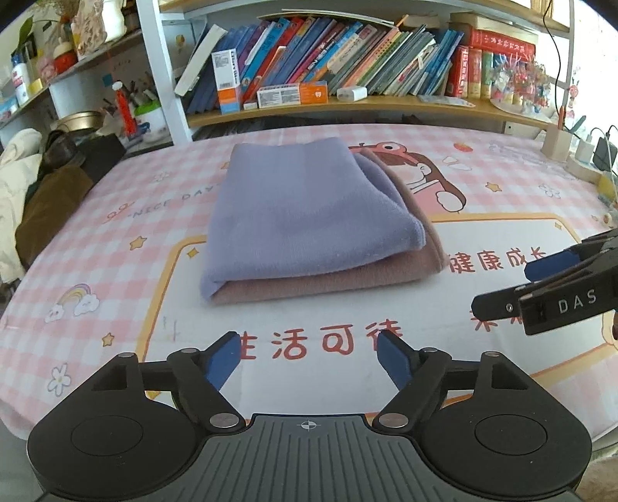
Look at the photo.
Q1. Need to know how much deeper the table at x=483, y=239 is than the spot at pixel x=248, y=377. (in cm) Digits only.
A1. 7.6

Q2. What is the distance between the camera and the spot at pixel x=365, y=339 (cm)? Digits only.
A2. 20.9

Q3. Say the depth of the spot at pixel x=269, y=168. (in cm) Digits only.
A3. 30.6

